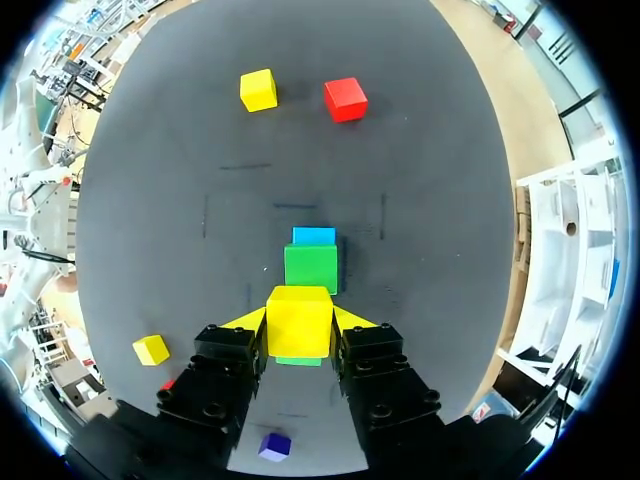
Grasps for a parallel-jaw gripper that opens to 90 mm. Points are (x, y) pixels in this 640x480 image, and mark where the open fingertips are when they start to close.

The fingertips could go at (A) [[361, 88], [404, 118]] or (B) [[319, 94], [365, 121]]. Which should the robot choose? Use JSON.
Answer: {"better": "B", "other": "misses"}

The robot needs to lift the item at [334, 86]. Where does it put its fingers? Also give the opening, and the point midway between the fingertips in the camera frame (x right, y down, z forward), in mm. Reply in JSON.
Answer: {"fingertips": [[317, 110], [368, 100]], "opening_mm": 52, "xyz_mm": [36, -122, 172]}

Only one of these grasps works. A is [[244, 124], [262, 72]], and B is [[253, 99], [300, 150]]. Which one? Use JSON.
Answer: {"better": "A", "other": "finger_hits_object"}

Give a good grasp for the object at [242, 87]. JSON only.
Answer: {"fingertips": [[237, 100], [287, 91]]}

